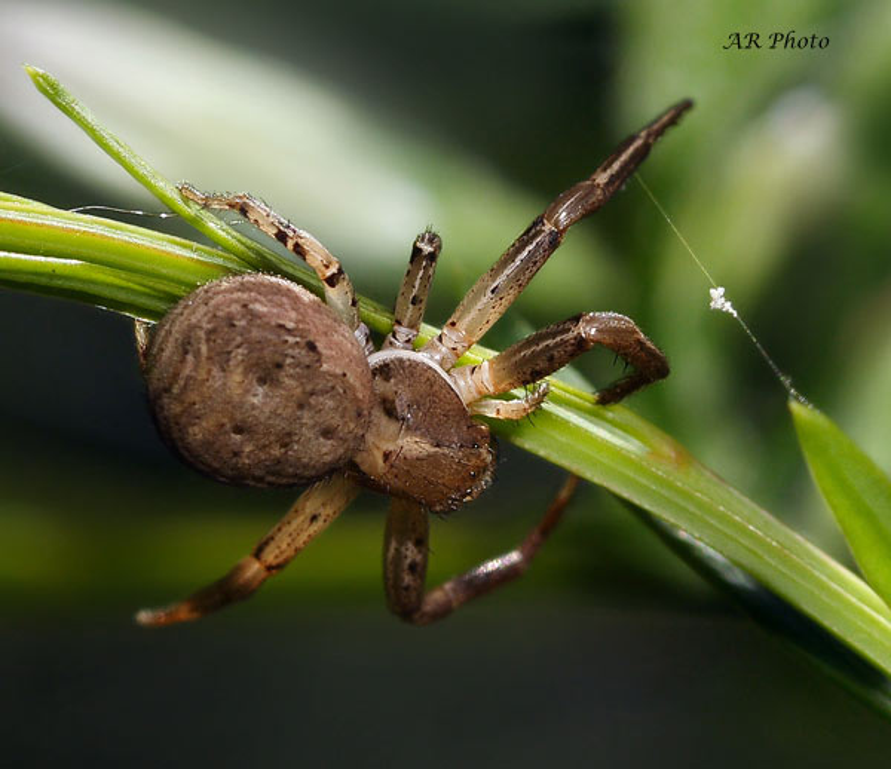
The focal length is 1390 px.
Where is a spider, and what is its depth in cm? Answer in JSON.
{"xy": [364, 398], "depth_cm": 2.7}
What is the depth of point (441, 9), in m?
0.040
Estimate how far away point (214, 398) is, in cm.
2.5
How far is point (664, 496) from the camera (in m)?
0.022
